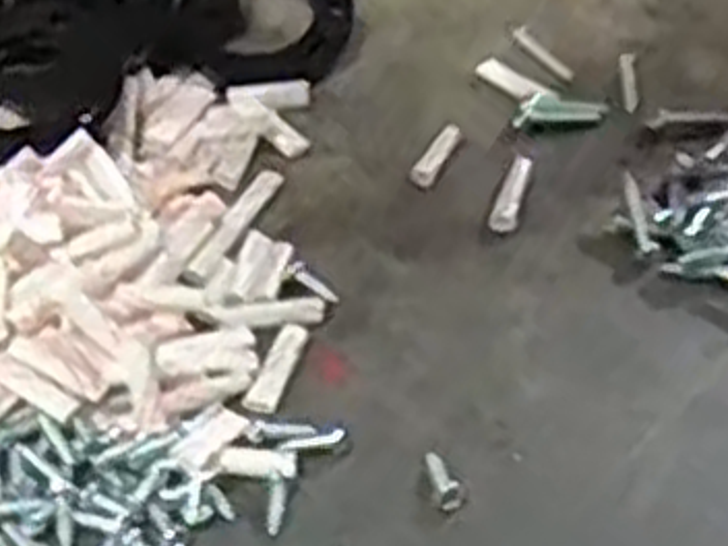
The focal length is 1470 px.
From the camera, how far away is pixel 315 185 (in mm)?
364

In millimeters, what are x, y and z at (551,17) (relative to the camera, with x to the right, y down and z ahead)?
(53, -72, 422)

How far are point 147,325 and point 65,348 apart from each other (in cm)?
2.0

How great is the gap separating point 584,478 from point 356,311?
6.5cm

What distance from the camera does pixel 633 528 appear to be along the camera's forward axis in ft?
0.964

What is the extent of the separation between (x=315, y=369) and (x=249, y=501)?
4.0 cm

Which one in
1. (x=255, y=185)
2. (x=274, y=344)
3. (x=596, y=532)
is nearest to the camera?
(x=596, y=532)

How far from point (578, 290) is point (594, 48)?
99mm

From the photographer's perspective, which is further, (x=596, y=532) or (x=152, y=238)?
(x=152, y=238)

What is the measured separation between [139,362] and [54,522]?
0.134 ft

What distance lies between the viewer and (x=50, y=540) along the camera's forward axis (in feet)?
0.924

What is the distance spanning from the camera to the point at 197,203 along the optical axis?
35.0 centimetres

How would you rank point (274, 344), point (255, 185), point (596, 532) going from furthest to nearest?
point (255, 185) → point (274, 344) → point (596, 532)

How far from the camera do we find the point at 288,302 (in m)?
0.330

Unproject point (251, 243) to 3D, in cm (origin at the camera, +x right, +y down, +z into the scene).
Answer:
(-2.6, -0.7, 34.3)

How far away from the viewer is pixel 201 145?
1.201 feet

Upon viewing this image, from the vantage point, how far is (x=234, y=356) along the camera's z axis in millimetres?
317

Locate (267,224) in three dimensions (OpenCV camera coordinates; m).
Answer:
(-0.023, -0.012, 0.350)

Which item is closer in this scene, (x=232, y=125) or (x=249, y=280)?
(x=249, y=280)

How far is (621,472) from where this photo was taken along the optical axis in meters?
0.304

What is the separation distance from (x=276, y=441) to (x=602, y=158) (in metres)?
0.124

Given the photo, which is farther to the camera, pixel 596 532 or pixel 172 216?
pixel 172 216

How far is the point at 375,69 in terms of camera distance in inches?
15.78
